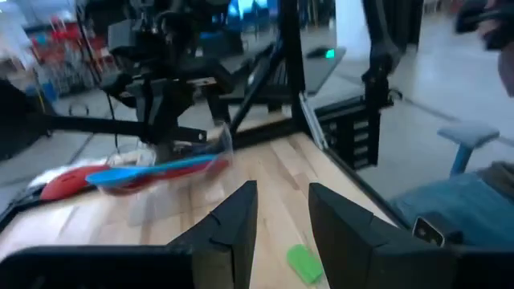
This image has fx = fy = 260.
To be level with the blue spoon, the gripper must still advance 29.8 cm.
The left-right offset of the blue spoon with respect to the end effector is 25.3 cm to the left.
